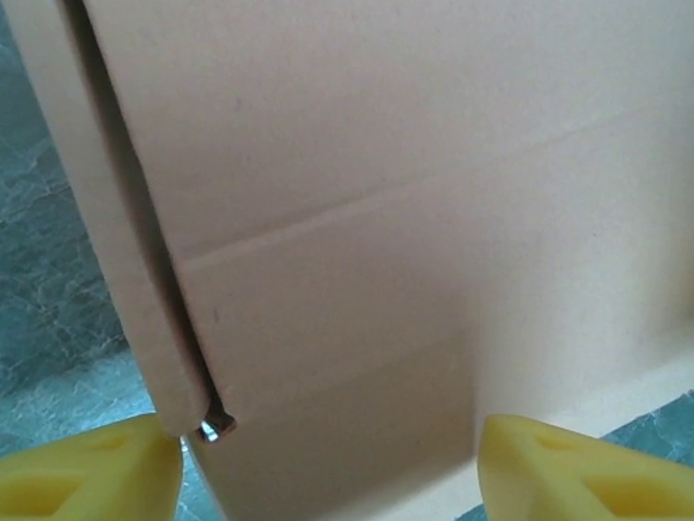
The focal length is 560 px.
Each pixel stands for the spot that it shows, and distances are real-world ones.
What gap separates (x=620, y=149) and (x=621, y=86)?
0.011 metres

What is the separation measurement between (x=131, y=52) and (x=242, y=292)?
0.033 m

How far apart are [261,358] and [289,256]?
1.5 centimetres

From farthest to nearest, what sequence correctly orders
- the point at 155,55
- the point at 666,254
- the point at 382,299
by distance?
the point at 666,254
the point at 382,299
the point at 155,55

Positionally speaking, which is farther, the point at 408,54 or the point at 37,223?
the point at 37,223

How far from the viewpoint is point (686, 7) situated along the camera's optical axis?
0.092 meters

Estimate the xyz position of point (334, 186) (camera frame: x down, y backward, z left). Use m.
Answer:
(-0.010, -0.076, 0.002)

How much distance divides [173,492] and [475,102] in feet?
0.257

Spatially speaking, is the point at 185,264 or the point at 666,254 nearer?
the point at 185,264

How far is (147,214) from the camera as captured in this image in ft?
0.232

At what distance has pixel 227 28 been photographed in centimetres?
6.5

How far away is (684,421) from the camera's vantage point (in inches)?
7.13

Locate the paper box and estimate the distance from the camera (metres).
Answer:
(372, 107), 0.075 metres

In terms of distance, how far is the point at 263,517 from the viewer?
0.293 feet

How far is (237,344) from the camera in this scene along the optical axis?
77 mm

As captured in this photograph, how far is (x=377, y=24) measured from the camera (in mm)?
72

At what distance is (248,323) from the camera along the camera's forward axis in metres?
0.077

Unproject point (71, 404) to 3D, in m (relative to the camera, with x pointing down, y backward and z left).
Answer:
(0.029, -0.110, 0.056)
